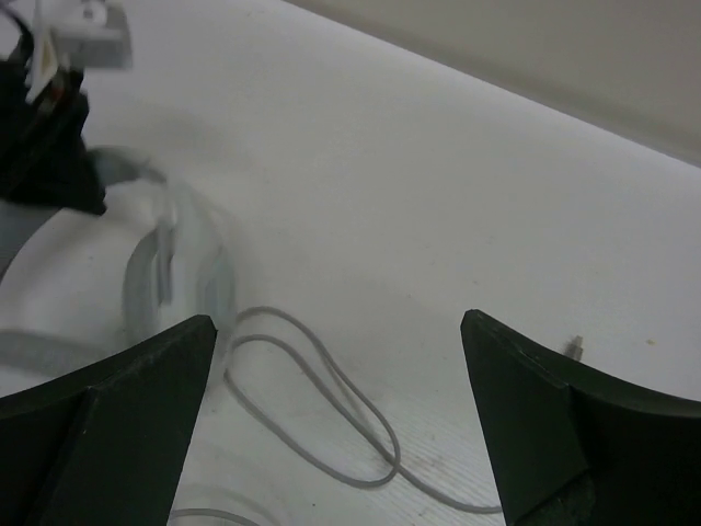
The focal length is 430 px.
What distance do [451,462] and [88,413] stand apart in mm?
292

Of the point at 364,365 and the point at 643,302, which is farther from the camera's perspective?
the point at 643,302

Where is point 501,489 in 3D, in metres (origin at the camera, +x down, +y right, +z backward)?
(0.060, 0.040, -0.115)

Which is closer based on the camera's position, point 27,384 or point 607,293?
point 27,384

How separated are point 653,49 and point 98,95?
649 millimetres

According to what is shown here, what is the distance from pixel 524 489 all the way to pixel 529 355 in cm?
3.0

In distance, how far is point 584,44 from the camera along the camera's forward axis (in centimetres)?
50.6

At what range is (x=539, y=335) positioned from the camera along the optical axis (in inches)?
14.85

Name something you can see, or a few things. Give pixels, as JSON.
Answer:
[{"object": "long thin grey cord", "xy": [335, 368]}]

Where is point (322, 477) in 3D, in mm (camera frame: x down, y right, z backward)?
(151, -22, -308)

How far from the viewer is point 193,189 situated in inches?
17.70

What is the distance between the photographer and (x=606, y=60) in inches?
19.94

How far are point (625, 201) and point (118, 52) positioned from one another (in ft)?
1.622

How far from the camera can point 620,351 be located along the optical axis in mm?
373

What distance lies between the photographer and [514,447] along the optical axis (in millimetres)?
105

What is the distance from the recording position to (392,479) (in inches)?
12.17

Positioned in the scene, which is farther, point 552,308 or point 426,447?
point 552,308

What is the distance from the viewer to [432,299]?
15.42 inches
